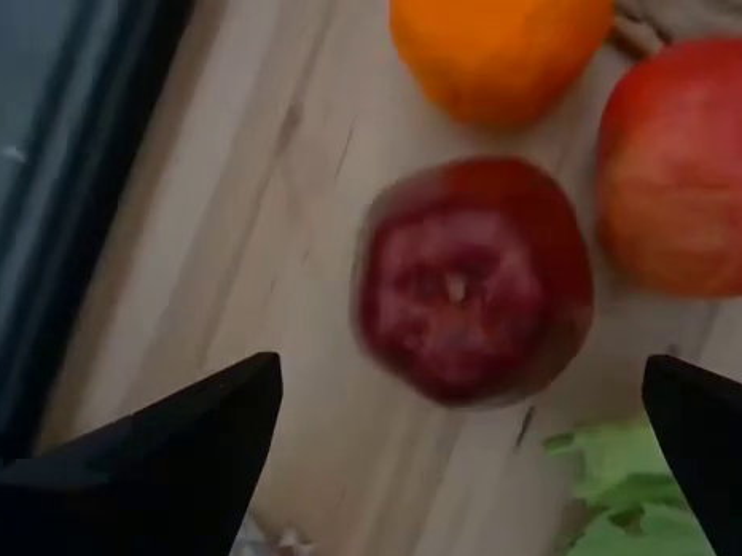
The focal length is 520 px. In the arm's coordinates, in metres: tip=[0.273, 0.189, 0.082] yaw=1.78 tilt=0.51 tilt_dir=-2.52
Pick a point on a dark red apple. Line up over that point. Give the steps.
Dark red apple: at (470, 279)
Going straight down, the gripper lands at: (476, 380)
Offset right in the picture: about -0.001 m
Offset up in the picture: about 0.022 m
Picture right, in the arm's axes = (cos(yaw), sin(yaw)) = (cos(1.78), sin(1.78)) = (-0.208, 0.978)
Picture up, in the arm's axes = (-sin(yaw), cos(yaw)) = (-0.978, -0.208)
Move = offset right * picture right + offset up * picture up = -0.001 * (-0.208, 0.978) + 0.022 * (-0.978, -0.208) = (-0.021, -0.006) m
Target = tip + move = (0.273, 0.189) + (-0.021, -0.006) = (0.252, 0.183) m
Distance to move = sqrt((-0.021)^2 + (-0.006)^2) = 0.022 m
Already lined up (within 0.02 m)? 0.022 >= 0.02, so no
